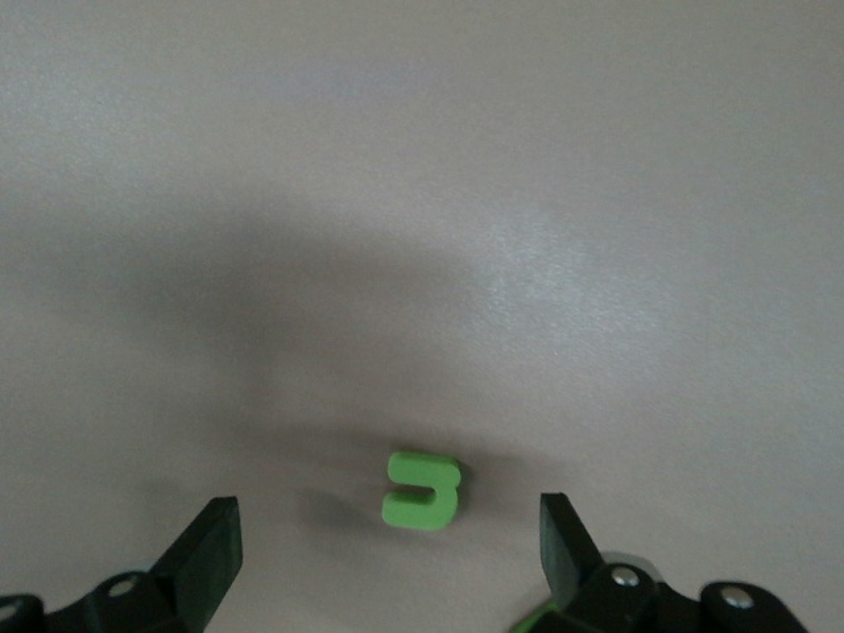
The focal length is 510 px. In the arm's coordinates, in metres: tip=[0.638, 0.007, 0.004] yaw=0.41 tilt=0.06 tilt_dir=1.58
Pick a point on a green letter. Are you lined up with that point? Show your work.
Green letter: at (447, 497)
Spot straight below the gripper: (391, 499)
Gap right in the image ≈ 0.019 m
Gap up in the image ≈ 0.001 m
Image right, in the arm's axes = (cos(yaw), sin(yaw)) = (cos(0.41), sin(0.41)) = (0.917, 0.399)
Image up, in the arm's axes = (-sin(yaw), cos(yaw)) = (-0.399, 0.917)
Move = gap right × image right + gap up × image up = 0.019 × (0.917, 0.399) + 0.001 × (-0.399, 0.917) = (0.017, 0.008) m
Goal = tip + move = (0.638, 0.007) + (0.017, 0.008) = (0.655, 0.015) m
Distance to move = √(0.017² + 0.008²) = 0.019 m
Lined up (within 0.02 m)? 0.019 < 0.02, so yes
